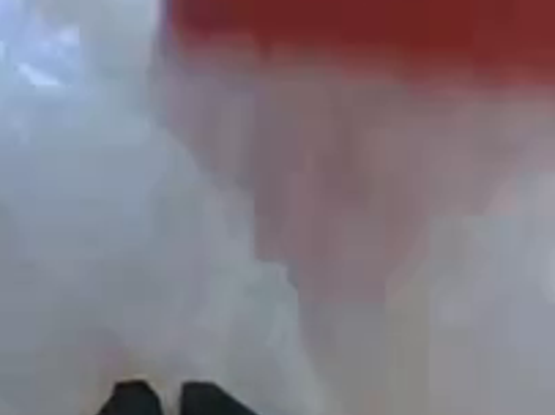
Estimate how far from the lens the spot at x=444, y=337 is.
About 22.5cm from the camera.
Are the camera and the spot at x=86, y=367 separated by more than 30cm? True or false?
False
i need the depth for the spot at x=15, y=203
That's 21.6cm.
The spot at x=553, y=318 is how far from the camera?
Around 23.9cm.
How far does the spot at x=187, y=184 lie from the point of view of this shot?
I'd estimate 23.7cm.
